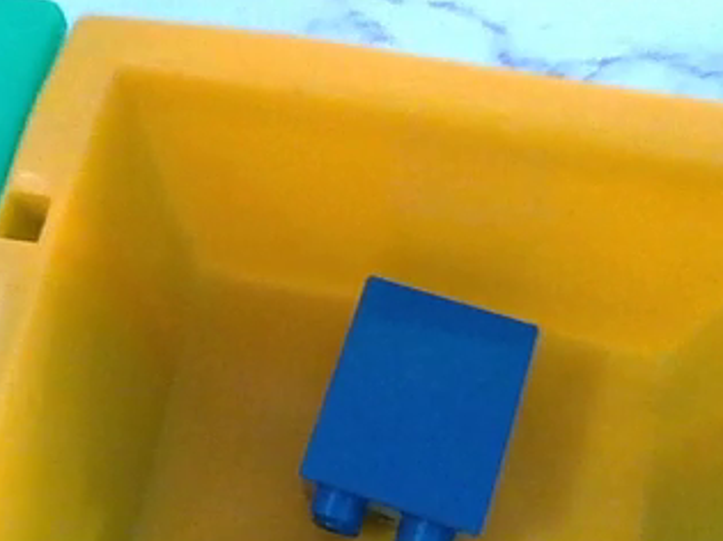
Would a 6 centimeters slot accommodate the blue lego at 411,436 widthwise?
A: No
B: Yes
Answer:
B
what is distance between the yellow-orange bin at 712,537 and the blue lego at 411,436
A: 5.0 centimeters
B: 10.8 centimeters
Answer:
A
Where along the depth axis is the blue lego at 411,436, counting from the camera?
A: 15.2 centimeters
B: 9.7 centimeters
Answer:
A
